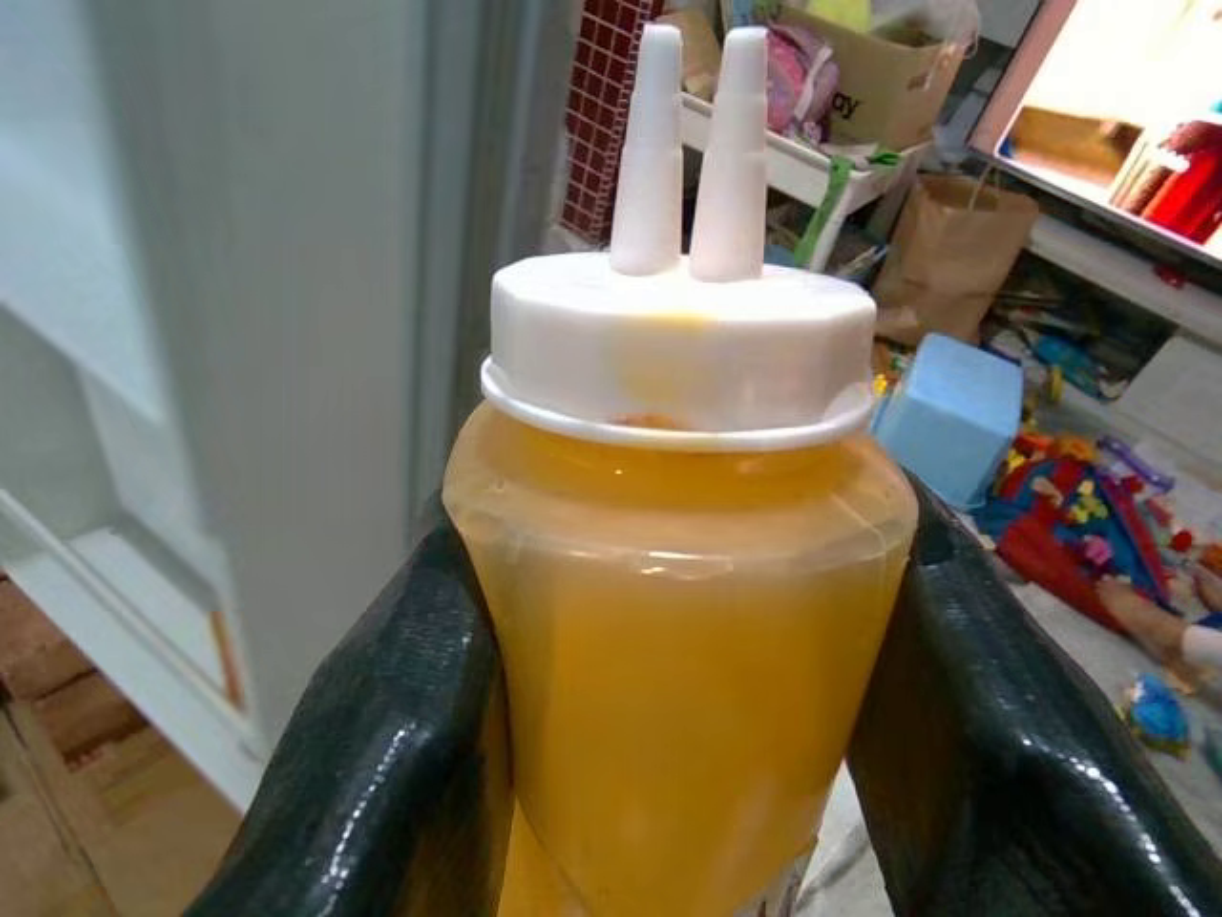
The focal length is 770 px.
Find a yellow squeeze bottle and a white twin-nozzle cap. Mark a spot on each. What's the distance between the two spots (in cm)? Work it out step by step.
Yellow squeeze bottle: at (676, 507), depth ≈ 6.1 cm
White twin-nozzle cap: at (634, 344), depth ≈ 5.9 cm
Offset in the image plane ≈ 1.3 cm
Depth offset = 6.1 - 5.9 = 0.2 cm
Distance = √(offset in the image plane² + depth offset²) = √(1.3² + 0.2²) = 1.3 cm
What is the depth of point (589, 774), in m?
0.069
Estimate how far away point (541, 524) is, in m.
0.062
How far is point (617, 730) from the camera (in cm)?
6.6
